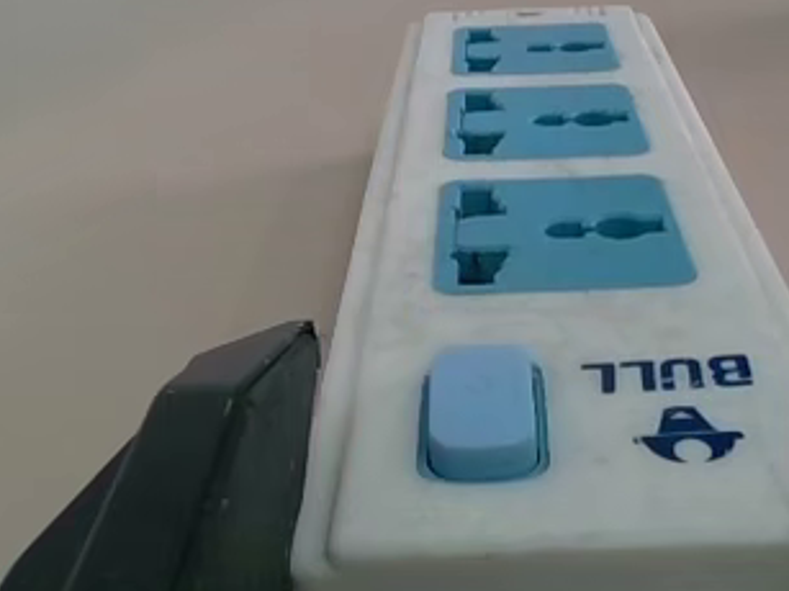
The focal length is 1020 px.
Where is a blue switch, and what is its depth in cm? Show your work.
Position in the image: (481, 389)
Opposite edges: (422, 413), (543, 413)
Size in the image = 543 − 422 = 121 px
Actual size ≈ 1.1 cm
Distance from the camera = focal length × actual size / size in the image = 1020 × 1.1 / 121 = 9.3 cm
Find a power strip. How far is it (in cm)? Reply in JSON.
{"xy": [592, 497], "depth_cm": 9.1}
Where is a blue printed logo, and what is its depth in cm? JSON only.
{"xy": [682, 425], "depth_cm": 9.9}
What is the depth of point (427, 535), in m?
0.09
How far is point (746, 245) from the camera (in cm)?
13.3
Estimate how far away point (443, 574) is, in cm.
8.6
